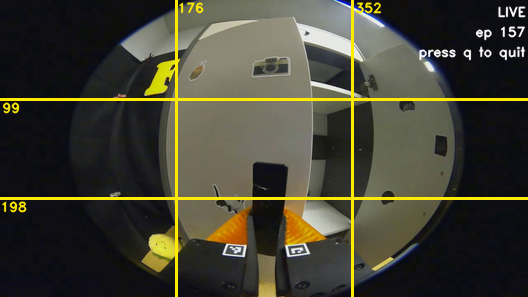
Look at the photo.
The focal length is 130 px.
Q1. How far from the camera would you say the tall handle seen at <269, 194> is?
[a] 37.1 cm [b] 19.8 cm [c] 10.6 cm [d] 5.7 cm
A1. [c]

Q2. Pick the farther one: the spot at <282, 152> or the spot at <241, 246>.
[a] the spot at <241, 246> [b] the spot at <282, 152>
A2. [b]

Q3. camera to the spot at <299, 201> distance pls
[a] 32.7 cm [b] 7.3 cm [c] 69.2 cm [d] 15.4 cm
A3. [d]

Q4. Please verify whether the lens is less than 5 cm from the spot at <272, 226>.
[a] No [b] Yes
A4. [a]

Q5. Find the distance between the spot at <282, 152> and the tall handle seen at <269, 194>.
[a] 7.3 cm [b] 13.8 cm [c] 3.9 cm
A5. [a]

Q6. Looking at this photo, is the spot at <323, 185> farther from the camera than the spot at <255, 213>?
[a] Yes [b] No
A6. [a]

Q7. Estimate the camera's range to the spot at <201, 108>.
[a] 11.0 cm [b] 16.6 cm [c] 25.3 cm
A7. [b]

